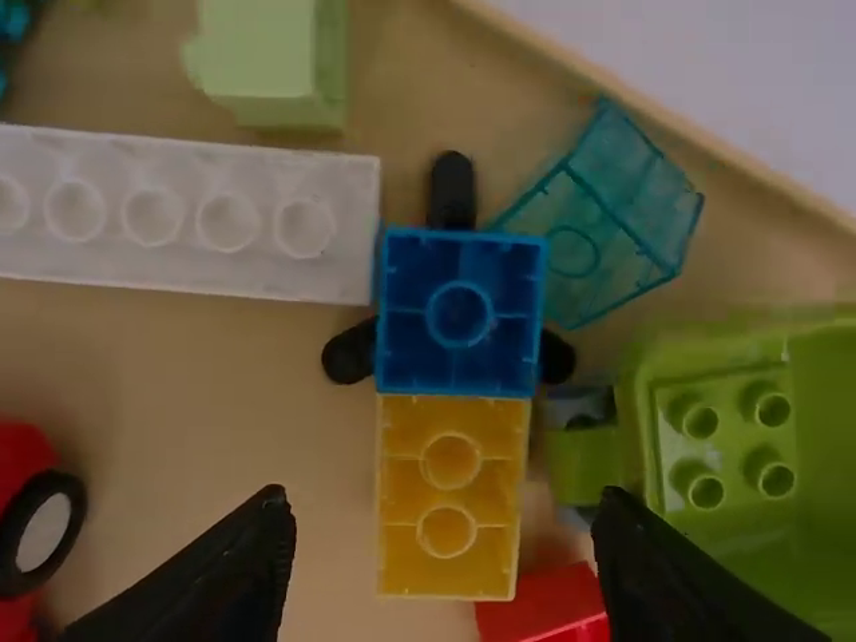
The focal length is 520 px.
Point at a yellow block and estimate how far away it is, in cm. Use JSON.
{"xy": [452, 451], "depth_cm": 11.3}
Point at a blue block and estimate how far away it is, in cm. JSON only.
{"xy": [462, 293], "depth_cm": 10.2}
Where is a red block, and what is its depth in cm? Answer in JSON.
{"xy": [557, 607], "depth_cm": 12.7}
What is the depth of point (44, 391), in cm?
12.9
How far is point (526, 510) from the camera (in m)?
0.138
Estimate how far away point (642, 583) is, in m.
0.074
